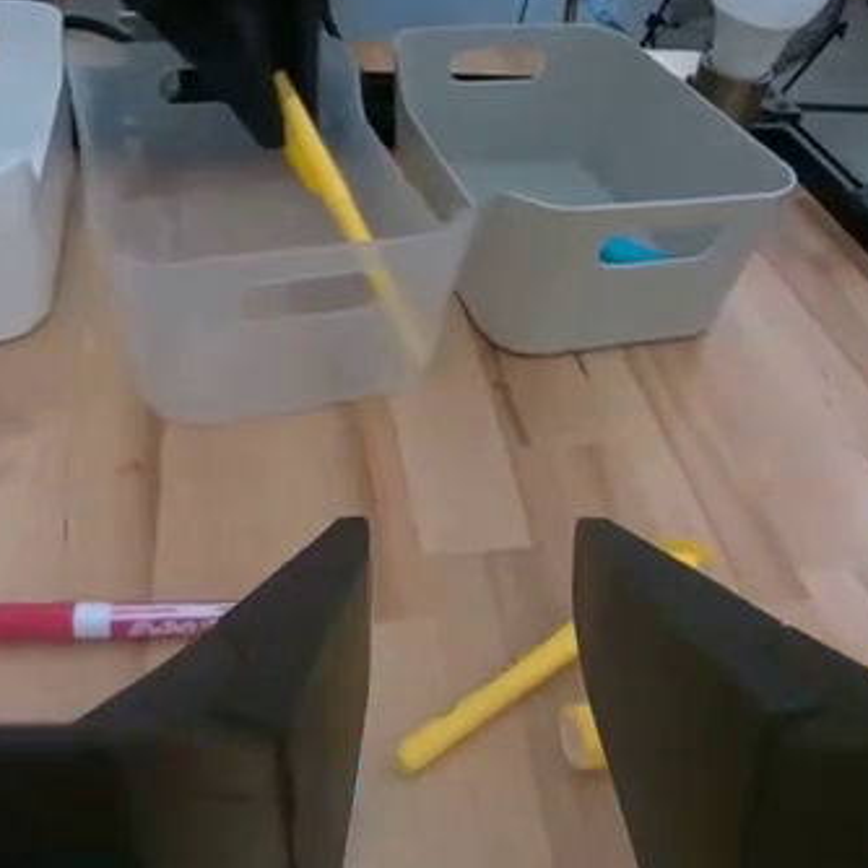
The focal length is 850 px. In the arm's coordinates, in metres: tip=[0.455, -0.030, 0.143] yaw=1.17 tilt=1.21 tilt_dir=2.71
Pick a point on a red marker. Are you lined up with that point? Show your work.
Red marker: pixel (68, 622)
Where the gripper would land if lowered straight down: below the picture
Gap right in the picture: about -0.101 m
Gap up in the picture: about 0.082 m
Picture right, in the arm's axes = (cos(yaw), sin(yaw)) = (cos(1.17), sin(1.17)) = (0.390, 0.921)
Picture up, in the arm's axes = (-sin(yaw), cos(yaw)) = (-0.921, 0.390)
Move = gap right * picture right + gap up * picture up = -0.101 * (0.390, 0.921) + 0.082 * (-0.921, 0.390) = (-0.115, -0.061) m
New position = tip + move = (0.455, -0.030) + (-0.115, -0.061) = (0.340, -0.091) m
Distance to move = sqrt((-0.115)^2 + (-0.061)^2) = 0.130 m
Lined up (within 0.02 m)? 0.130 >= 0.02, so no
